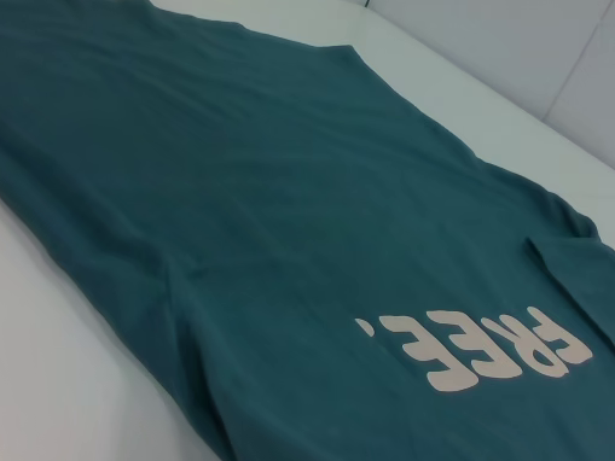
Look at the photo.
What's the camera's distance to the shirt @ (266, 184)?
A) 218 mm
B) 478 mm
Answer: B)
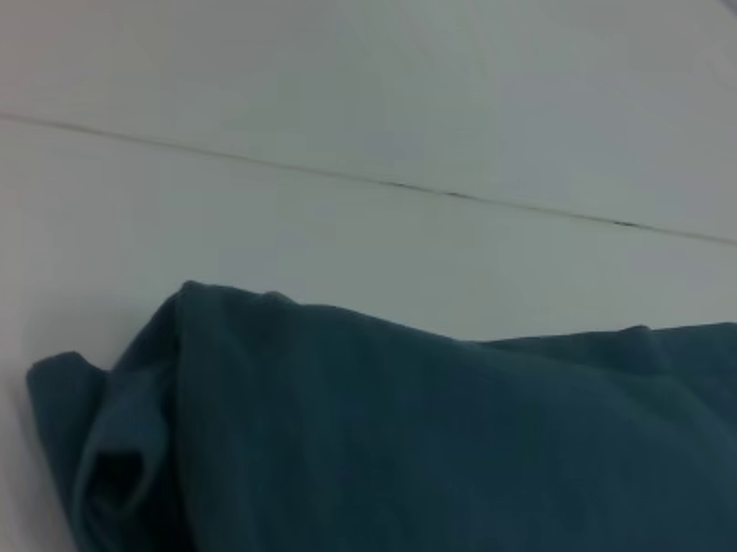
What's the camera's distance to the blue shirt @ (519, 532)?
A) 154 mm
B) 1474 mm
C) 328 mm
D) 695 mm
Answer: C)
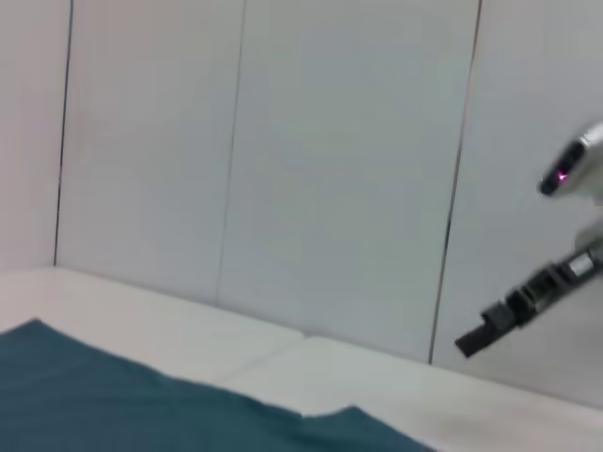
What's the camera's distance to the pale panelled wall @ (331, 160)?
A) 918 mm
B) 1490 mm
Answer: A)
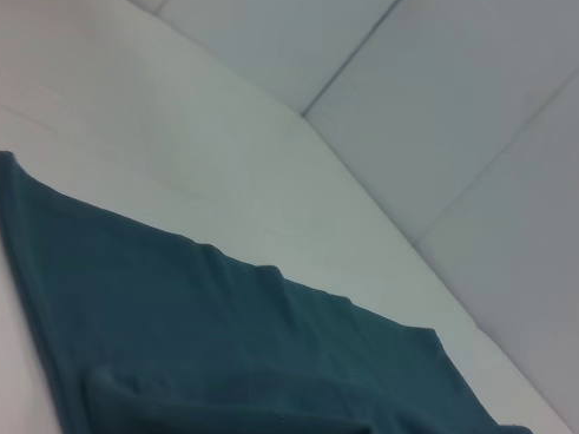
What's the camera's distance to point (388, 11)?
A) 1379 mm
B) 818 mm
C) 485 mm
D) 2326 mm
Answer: A)
